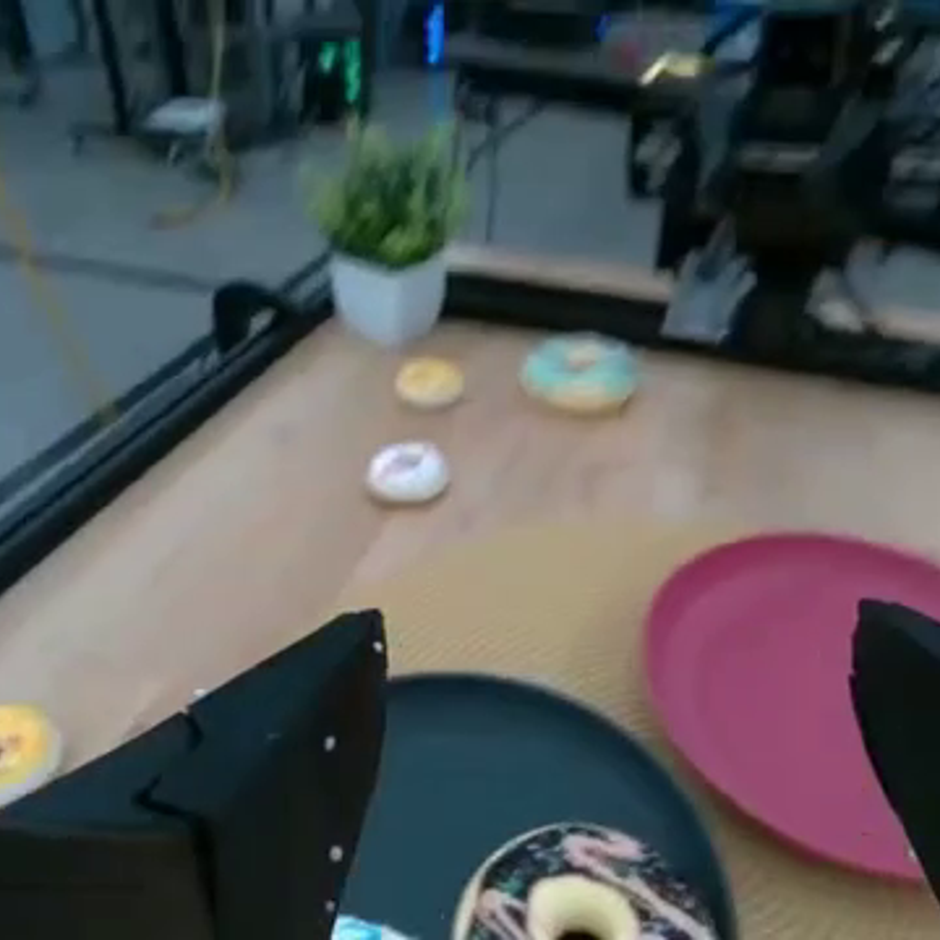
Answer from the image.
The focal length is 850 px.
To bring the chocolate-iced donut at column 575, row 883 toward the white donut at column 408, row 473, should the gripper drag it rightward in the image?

no

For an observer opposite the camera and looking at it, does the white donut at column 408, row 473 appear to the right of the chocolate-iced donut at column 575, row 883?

yes

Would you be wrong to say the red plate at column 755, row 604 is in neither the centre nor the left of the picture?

no

